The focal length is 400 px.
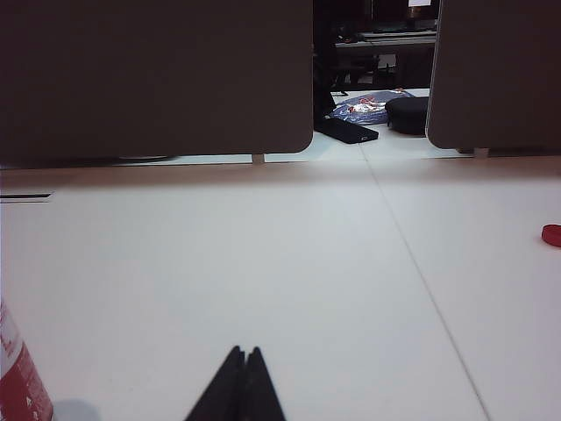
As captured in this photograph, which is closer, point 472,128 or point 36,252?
point 36,252

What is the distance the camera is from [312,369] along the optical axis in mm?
307

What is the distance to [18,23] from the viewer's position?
612mm

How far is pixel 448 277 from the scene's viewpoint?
407mm

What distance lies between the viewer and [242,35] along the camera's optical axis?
621 millimetres

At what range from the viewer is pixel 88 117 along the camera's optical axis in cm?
68.5

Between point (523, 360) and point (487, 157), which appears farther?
point (487, 157)

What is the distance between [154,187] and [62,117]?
20.8cm

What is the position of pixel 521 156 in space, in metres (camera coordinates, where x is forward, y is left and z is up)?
(0.725, -0.427, 0.095)

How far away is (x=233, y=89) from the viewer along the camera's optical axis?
661 mm

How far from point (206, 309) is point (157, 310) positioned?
46 millimetres

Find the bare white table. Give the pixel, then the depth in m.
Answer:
(289, 289), 0.397 m

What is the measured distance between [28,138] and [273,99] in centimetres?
43.7

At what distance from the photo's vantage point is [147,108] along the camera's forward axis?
2.222ft

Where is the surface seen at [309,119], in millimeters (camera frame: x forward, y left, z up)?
(687, -42, 154)

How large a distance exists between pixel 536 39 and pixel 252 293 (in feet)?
1.95

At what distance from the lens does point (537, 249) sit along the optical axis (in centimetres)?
44.6

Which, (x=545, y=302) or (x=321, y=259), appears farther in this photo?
(x=321, y=259)
